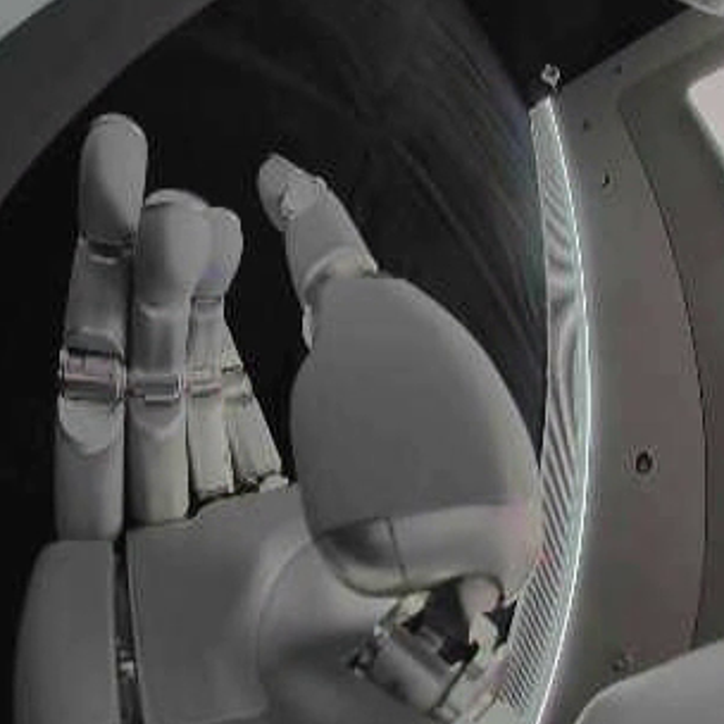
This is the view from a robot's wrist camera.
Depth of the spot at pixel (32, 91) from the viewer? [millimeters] About 102 millimeters
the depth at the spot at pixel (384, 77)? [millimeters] About 1009 millimeters
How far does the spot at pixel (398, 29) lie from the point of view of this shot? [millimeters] About 1162 millimeters
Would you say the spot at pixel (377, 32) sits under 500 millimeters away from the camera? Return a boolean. False
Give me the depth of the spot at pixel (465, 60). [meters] About 1.680 meters
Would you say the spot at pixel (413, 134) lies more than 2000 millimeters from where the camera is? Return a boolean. False
